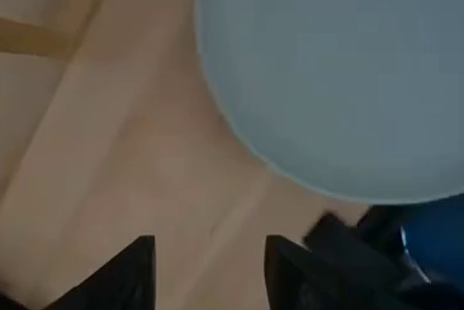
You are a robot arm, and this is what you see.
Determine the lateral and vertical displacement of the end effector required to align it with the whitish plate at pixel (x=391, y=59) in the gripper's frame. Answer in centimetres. The gripper should go 10.5 cm right and 4.4 cm up.
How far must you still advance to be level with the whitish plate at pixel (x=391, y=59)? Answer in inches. Approx. 5.3 in.
